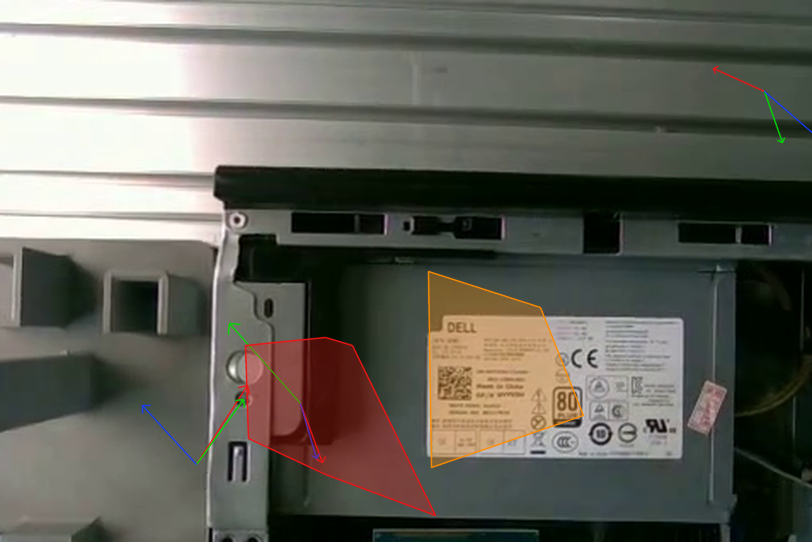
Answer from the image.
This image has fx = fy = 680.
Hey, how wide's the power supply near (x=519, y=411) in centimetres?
7.8
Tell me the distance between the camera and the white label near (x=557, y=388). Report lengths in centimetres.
20.4
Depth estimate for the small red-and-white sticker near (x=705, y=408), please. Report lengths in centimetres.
20.5
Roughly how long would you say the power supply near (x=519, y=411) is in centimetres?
11.3
